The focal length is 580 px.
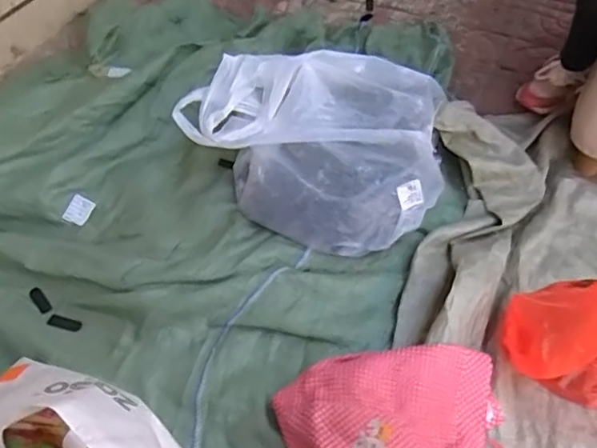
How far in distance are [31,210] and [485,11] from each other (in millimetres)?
1119

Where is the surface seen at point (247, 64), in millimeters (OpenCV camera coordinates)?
(-88, -277, 1012)

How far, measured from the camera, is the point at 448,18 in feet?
4.479

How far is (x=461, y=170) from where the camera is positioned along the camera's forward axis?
103.6cm

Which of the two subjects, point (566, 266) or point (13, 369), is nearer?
point (13, 369)

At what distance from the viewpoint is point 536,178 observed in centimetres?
100.4

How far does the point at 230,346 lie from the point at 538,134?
0.670m

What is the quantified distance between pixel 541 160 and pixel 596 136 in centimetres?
10.2

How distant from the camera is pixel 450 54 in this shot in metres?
1.270

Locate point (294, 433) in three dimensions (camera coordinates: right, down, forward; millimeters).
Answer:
(-5, 261, 728)

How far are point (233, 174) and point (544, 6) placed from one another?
0.860 meters

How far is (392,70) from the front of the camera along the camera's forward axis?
1.027 metres

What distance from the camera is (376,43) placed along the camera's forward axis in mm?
1306

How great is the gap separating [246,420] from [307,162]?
41.4cm

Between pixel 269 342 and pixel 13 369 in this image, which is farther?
pixel 269 342

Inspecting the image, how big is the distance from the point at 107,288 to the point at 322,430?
1.382 ft

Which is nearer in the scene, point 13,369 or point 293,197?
point 13,369

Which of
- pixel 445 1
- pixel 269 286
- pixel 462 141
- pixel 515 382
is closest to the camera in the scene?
pixel 515 382

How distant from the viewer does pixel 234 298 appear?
35.56 inches

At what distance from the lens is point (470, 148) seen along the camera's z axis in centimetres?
102.1

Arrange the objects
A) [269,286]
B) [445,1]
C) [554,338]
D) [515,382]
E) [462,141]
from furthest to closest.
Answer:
[445,1], [462,141], [269,286], [515,382], [554,338]

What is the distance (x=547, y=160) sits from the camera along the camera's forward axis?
1.024 metres

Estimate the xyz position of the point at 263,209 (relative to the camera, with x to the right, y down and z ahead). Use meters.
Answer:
(-0.060, -0.025, 1.004)
